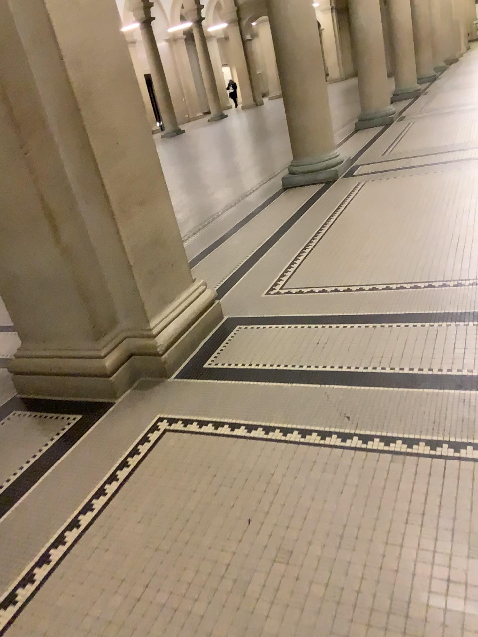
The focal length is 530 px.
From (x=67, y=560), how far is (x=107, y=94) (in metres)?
2.05

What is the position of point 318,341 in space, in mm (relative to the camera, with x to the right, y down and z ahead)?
(431, 156, 2816)

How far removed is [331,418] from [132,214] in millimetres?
1436

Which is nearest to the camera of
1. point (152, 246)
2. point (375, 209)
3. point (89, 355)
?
point (89, 355)

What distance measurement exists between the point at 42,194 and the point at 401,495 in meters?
2.01

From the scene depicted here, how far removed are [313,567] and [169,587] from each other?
0.44 metres

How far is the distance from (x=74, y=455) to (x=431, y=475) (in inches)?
58.5

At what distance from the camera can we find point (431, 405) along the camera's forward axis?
2096 mm

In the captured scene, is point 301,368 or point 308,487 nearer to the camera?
point 308,487

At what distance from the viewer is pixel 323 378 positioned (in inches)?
97.4

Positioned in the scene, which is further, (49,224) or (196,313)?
(196,313)

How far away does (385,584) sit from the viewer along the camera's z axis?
4.74 feet

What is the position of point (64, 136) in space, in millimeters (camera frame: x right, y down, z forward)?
(-818, -826, 2500)

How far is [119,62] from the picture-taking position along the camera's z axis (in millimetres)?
2639

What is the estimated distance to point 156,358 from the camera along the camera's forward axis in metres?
2.89

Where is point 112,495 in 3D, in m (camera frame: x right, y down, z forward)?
(-0.48, 0.71, 2.04)

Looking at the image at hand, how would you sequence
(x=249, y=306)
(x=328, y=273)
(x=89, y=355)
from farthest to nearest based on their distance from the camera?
(x=328, y=273) → (x=249, y=306) → (x=89, y=355)

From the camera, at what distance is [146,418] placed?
8.20 ft

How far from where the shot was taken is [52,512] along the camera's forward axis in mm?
2004

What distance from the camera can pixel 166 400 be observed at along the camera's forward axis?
2604 millimetres

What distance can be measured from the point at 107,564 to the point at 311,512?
0.69 metres

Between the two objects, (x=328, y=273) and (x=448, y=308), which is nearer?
(x=448, y=308)

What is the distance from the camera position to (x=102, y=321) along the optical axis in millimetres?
2801
